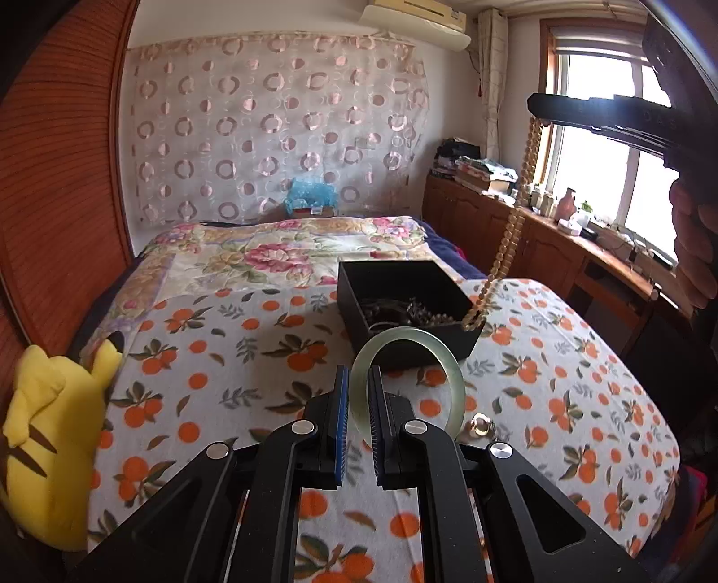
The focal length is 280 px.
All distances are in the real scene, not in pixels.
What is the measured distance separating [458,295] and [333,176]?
6.340 ft

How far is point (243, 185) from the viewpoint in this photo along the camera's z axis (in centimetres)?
174.9

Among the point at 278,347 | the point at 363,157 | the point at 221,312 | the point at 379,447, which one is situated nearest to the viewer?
the point at 379,447

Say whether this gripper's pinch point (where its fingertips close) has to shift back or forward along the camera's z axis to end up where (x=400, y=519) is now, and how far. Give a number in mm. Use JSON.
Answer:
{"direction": "forward", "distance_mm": 19}

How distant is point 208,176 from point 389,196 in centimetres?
142.2

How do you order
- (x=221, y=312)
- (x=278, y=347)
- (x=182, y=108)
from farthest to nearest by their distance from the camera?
(x=182, y=108), (x=221, y=312), (x=278, y=347)

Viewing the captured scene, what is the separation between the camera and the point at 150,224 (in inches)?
63.02

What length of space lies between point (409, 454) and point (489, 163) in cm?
210.0

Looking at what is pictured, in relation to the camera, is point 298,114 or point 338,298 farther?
point 298,114

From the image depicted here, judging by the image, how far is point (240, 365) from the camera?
0.25 metres

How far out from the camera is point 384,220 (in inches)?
58.63

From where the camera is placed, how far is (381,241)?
1297mm

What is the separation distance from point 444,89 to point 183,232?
7.207 feet

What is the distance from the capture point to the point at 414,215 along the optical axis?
2291 mm

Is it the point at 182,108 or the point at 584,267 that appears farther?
the point at 182,108

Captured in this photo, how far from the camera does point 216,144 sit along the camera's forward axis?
4.902 ft

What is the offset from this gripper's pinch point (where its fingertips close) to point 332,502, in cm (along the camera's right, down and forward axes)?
(-1.8, 10.4, 2.7)

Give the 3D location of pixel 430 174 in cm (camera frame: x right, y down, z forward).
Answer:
(60.6, -110.2, 208.8)

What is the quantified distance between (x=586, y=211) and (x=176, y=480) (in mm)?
1889

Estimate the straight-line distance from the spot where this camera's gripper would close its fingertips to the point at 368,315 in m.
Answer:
0.19

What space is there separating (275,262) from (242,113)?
51.93 inches

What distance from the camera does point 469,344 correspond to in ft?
0.90

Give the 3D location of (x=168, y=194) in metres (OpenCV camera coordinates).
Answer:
(-1.395, -0.814, 1.551)

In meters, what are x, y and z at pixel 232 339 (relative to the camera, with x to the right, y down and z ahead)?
(-0.137, 0.037, 0.277)

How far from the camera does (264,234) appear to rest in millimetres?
1233

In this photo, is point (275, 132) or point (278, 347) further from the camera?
point (275, 132)

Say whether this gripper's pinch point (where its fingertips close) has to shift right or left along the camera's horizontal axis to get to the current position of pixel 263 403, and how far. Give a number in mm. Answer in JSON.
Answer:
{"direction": "left", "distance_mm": 83}
